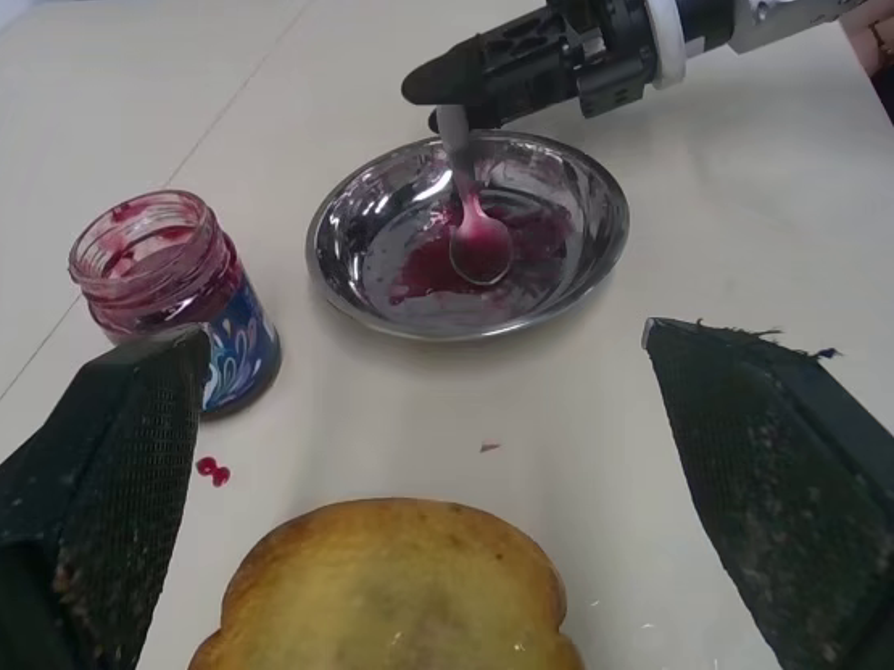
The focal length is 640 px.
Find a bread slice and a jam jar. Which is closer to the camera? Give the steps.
Bread slice: pixel (387, 582), depth ≈ 18.1 cm
Jam jar: pixel (197, 279), depth ≈ 21.6 cm
Compare the depths: 18.1 < 21.6
Closer to the camera: bread slice
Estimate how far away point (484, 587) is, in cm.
17.5
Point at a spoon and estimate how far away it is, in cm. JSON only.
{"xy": [480, 244], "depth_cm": 29.4}
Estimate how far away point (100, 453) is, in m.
0.064
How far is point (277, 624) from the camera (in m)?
0.178
